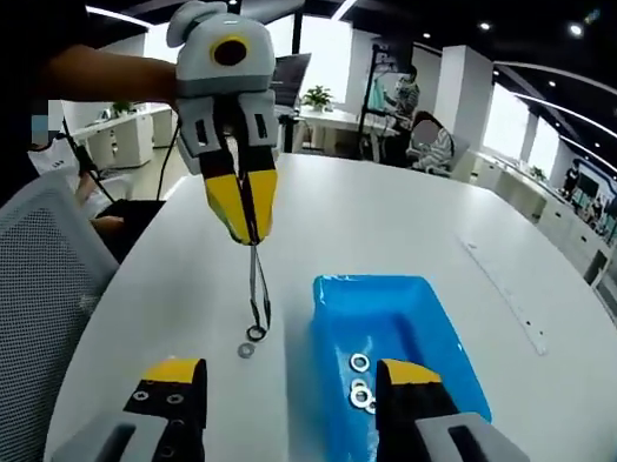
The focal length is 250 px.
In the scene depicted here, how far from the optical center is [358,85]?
365.3cm

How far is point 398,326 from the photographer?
9.55 inches

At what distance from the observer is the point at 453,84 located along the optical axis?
3.05m

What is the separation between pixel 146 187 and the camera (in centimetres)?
218.6

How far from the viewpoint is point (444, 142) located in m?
1.86

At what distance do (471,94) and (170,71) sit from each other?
446.8cm

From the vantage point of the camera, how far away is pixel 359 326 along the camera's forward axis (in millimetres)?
239

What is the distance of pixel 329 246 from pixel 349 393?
0.22 meters

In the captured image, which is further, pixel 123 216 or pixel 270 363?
pixel 123 216

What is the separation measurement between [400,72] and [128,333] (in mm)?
2044

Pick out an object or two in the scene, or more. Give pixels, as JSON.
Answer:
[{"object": "tweezers", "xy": [258, 287]}]

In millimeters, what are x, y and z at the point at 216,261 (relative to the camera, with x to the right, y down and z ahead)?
(-116, 38, 297)

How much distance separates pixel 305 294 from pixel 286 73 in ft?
2.88

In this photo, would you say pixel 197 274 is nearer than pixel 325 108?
Yes

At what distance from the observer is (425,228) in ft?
1.50

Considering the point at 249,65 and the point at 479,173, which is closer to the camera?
the point at 249,65

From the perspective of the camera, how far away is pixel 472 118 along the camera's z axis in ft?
10.41

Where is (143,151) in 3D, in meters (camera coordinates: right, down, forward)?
(-2.205, -1.140, 2.715)
